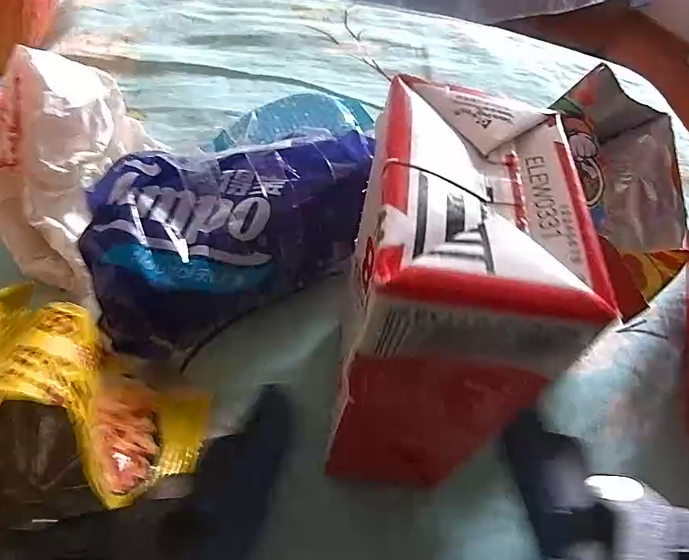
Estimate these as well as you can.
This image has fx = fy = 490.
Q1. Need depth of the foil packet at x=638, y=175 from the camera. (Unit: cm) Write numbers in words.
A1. Eleven centimetres

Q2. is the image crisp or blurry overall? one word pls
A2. Blurry

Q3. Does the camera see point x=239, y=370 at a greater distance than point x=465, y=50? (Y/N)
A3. N

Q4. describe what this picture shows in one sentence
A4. A gripper's two dark fingers reach toward a red and white carton on a pale teal cloth, with a blue Tempo pack, a crumpled white bag and colorful food wrappers around it.

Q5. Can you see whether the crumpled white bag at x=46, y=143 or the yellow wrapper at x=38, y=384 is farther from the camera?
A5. The crumpled white bag

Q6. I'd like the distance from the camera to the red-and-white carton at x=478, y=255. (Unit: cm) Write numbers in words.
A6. Six centimetres

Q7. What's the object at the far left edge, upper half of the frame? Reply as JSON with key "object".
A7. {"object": "crumpled white plastic bag"}

